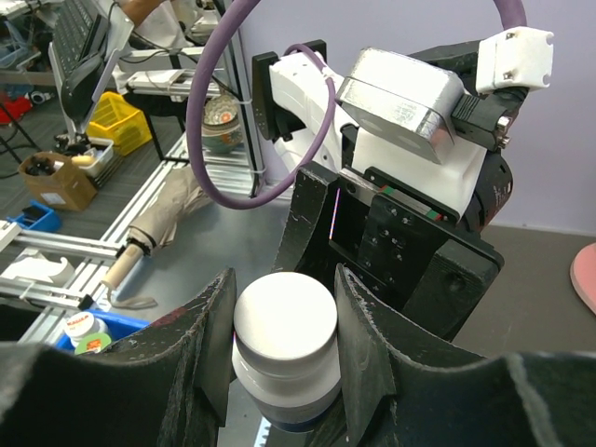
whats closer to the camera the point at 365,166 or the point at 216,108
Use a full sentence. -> Of the point at 365,166 and the point at 216,108, the lower depth value goes to the point at 365,166.
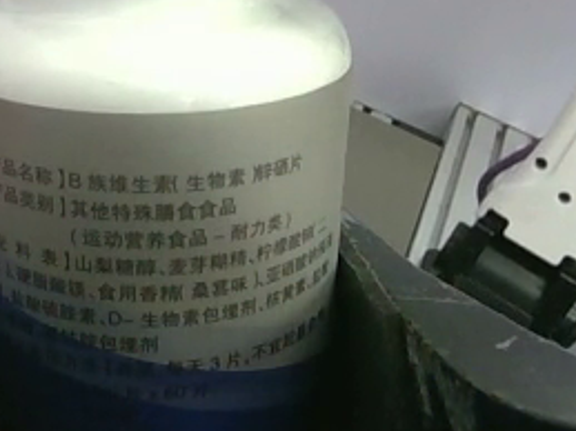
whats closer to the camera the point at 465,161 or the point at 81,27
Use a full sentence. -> Of the point at 465,161 and the point at 81,27, the lower depth value goes to the point at 81,27.
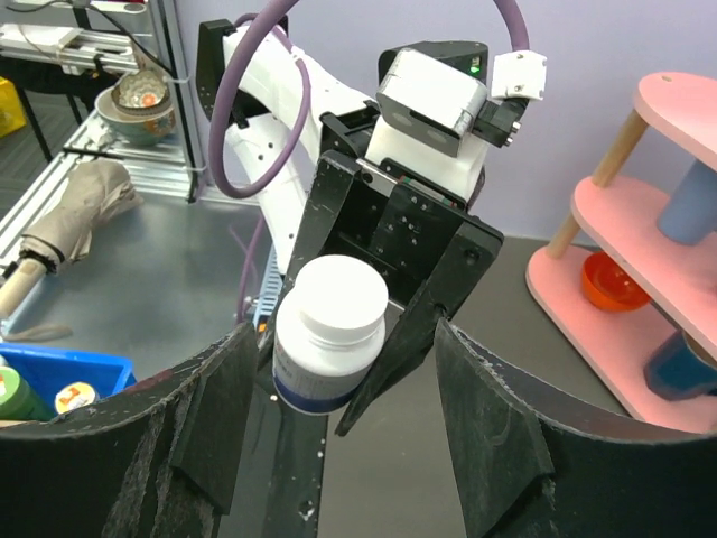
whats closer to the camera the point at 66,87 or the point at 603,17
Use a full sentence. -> Of the point at 66,87 and the point at 603,17, the lower depth value goes to the point at 603,17.
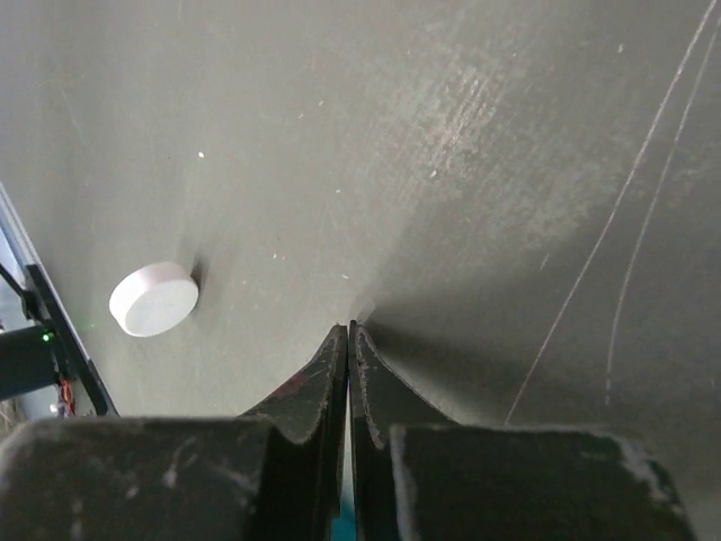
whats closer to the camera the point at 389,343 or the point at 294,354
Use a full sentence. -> Of the point at 389,343 and the point at 294,354, the lower depth value goes to the point at 389,343.
